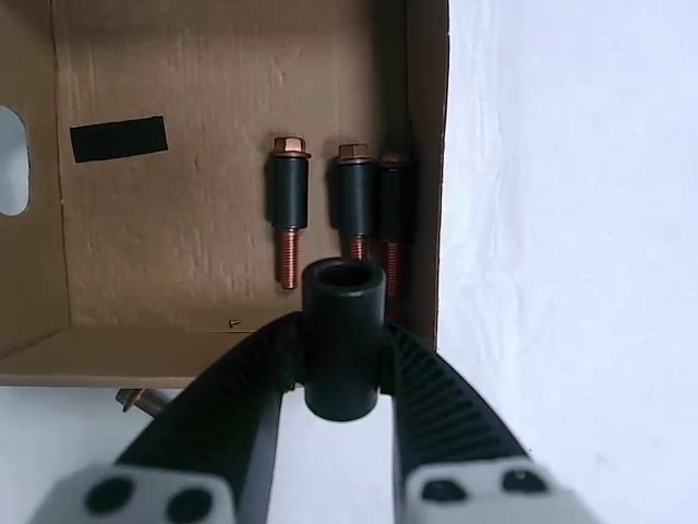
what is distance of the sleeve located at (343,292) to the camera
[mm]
120 millimeters
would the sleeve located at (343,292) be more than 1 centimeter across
Yes
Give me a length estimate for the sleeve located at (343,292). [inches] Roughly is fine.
2 inches
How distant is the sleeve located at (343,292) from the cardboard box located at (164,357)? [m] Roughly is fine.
0.13 meters
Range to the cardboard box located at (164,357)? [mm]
215 millimeters
